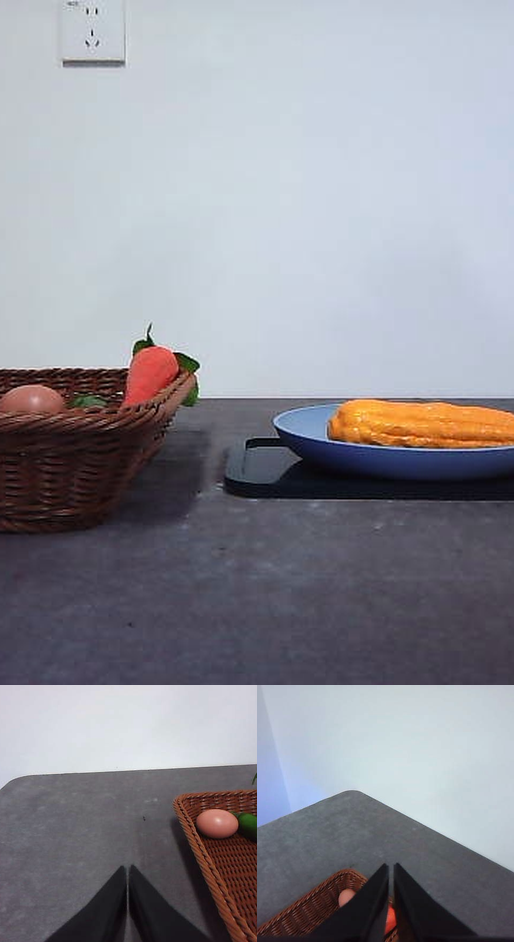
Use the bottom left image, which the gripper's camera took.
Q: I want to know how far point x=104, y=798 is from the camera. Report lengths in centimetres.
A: 62.3 centimetres or so.
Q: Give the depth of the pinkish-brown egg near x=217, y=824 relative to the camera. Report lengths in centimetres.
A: I'd say 40.9 centimetres.
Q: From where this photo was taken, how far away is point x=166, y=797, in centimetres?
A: Somewhere near 60.8 centimetres.
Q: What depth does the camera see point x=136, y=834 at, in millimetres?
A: That's 478 millimetres.
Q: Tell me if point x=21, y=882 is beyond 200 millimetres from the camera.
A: Yes.
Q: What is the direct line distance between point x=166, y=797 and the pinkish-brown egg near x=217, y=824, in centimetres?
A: I get 21.1 centimetres.
